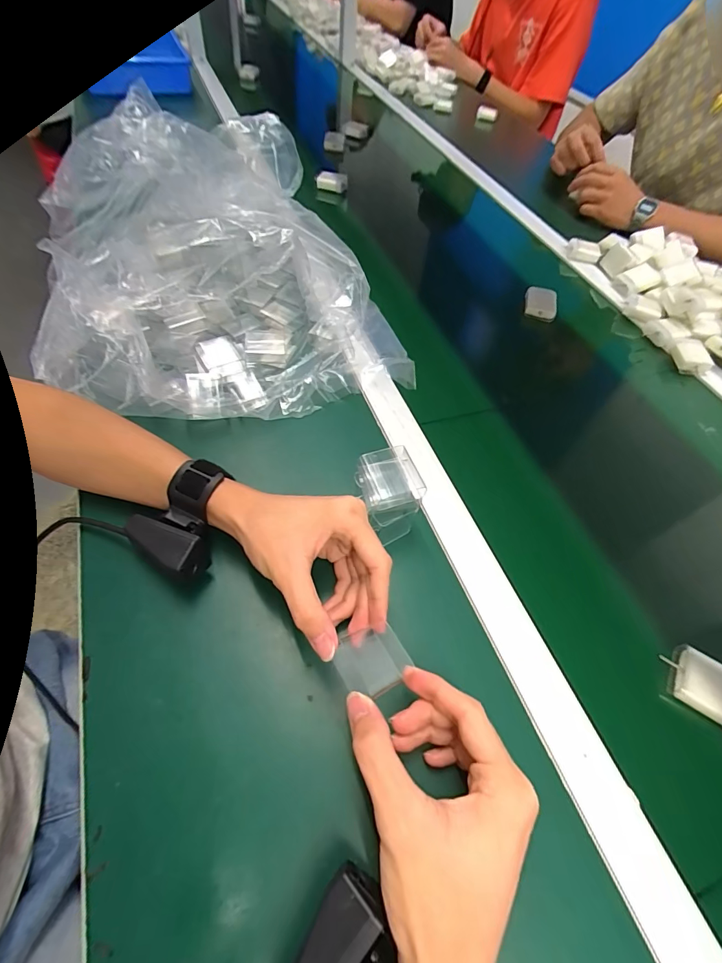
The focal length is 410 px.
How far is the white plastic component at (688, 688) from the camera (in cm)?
32.2
